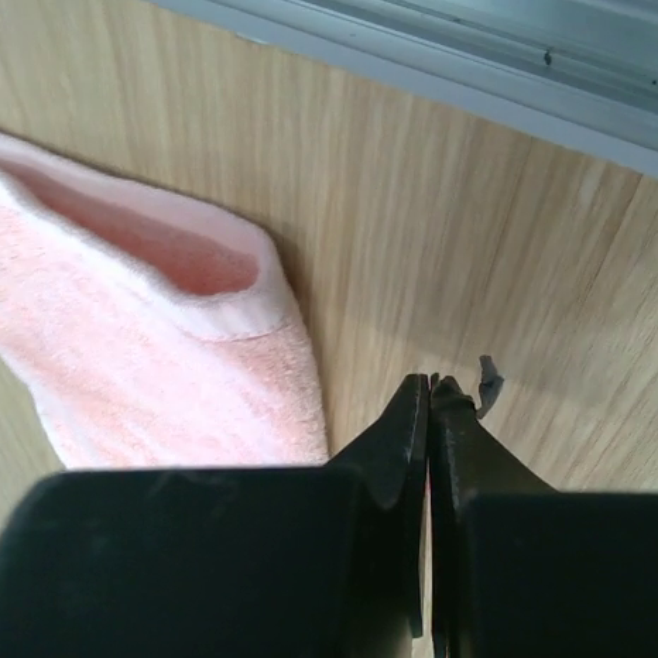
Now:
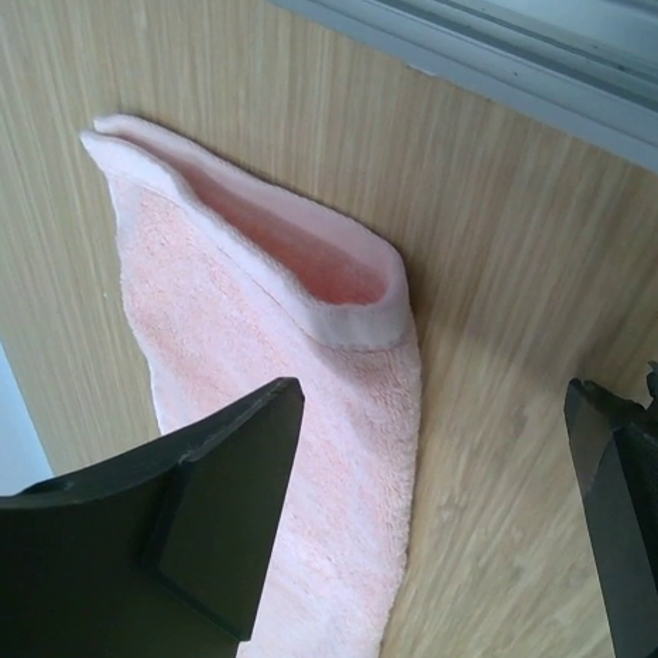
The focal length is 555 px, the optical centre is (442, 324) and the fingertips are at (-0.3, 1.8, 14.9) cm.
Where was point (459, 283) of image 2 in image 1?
[333, 254]
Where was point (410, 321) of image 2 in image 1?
[290, 300]
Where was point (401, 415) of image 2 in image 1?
[299, 396]
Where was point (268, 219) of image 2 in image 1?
[126, 216]
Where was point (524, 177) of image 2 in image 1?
[374, 140]
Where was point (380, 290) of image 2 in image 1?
[254, 274]
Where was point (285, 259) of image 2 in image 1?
[151, 255]
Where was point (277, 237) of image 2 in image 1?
[139, 234]
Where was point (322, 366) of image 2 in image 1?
[211, 360]
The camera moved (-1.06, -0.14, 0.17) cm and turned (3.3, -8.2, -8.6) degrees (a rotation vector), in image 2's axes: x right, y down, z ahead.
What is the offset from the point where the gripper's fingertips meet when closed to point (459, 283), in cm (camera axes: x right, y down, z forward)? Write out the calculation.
In image 1: (333, 254)
Lens distortion: small
Without the rotation = (333, 254) rotated by (-3.3, 8.2, 8.6) degrees = (423, 278)
Disparity in x = 423 - 459 = -36 px
Pixels from centre = 423 - 442 = -19 px
Depth = (focal length * move right - pixels from centre * move ahead) / disparity = (555 * (-1.06) - (-19) * 0.17) / (-36) = (-588.3 - (-3.23)) / (-36) = -585.07 / (-36) = 16.3 cm
Right of the camera = (x - centre x) * depth / focal length = (459 - 442) * 16.3 / 555 = 0.5 cm
Down from the camera = (y - centre y) * depth / focal length = (283 - 324) * 16.3 / 555 = -1.2 cm
Offset = (right, down, depth) - fingertips = (0.5, -1.2, 16.3) - (-0.3, 1.8, 14.9) = (0.8, -3.0, 1.4) cm
Between the fingers? no
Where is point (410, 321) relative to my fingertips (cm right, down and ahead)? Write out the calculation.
In image 1: (290, 300)
Lens distortion: small
Without the rotation = (290, 300) rotated by (-3.3, 8.2, 8.6) degrees = (375, 316)
Disparity in x = 375 - 410 = -35 px
Pixels from centre = 375 - 442 = -67 px
Depth = (focal length * move right - pixels from centre * move ahead) / disparity = (555 * (-1.06) - (-67) * 0.17) / (-35) = (-588.3 - (-11.39)) / (-35) = -576.91 / (-35) = 16.5 cm
Right of the camera = (x - centre x) * depth / focal length = (410 - 442) * 16.5 / 555 = -1.0 cm
Down from the camera = (y - centre y) * depth / focal length = (321 - 324) * 16.5 / 555 = -0.1 cm
Offset = (right, down, depth) - fingertips = (-1.0, -0.1, 16.5) - (-0.3, 1.8, 14.9) = (-0.7, -1.9, 1.6) cm
Between the fingers? no
